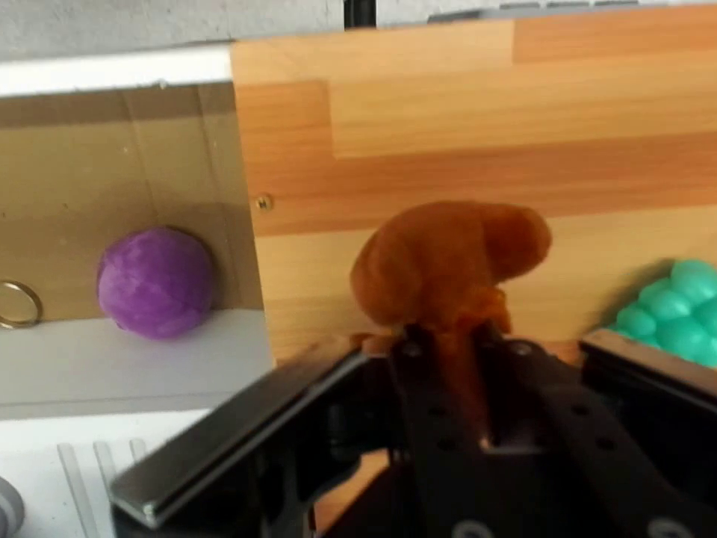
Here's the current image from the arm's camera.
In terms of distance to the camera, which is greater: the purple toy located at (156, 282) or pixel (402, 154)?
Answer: the purple toy located at (156, 282)
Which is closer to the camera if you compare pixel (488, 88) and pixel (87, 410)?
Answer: pixel (488, 88)
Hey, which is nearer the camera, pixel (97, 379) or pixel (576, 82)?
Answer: pixel (576, 82)
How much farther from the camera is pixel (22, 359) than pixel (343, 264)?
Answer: 3.2 inches
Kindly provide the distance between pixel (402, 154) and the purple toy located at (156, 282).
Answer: 6.3 inches
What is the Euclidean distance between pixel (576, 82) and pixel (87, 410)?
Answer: 10.7 inches
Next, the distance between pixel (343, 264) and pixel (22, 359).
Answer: 8.6 inches
